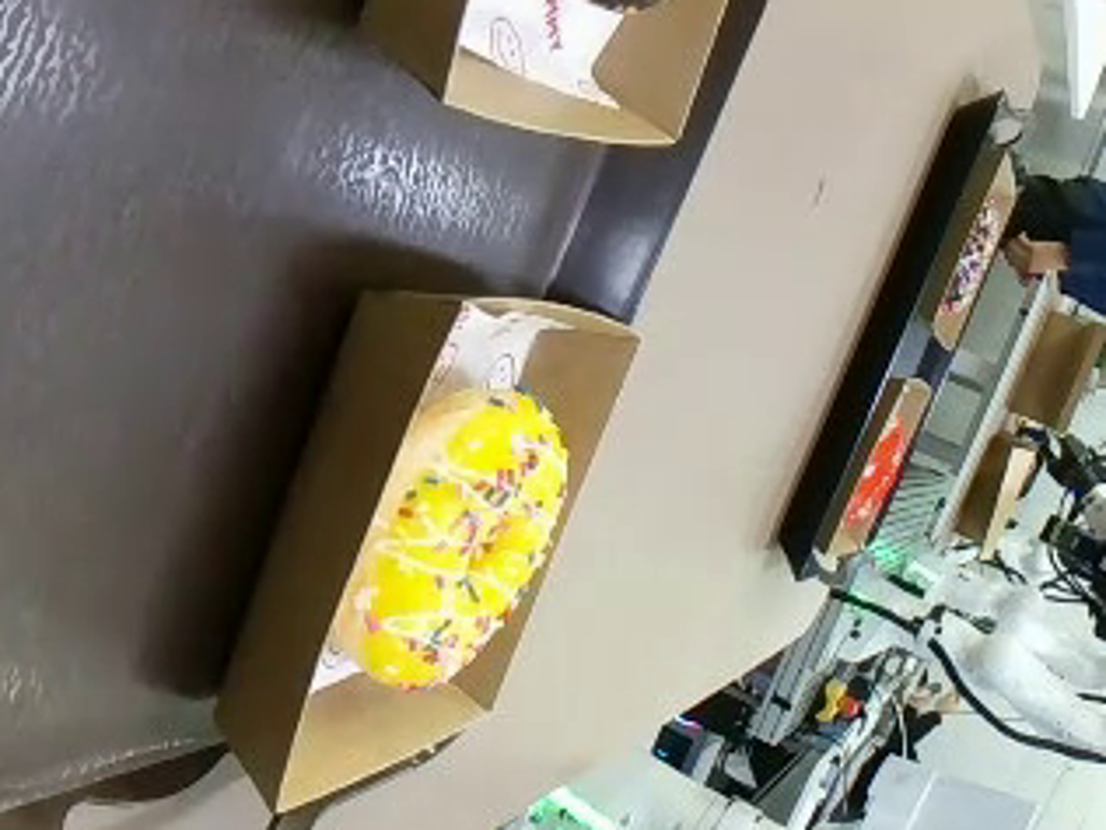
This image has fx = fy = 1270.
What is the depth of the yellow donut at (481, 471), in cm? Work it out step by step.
Actual size ≈ 9.5 cm
Opposite edges: (399, 689), (517, 393)
Apparent size = √((517 − 399)² + (689 − 393)²) = 319 px
Distance = focal length × actual size / apparent size = 1270 × 9.5 / 319 = 37.8 cm
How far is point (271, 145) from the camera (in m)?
0.264
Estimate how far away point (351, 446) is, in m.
0.305
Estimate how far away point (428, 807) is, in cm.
52.5
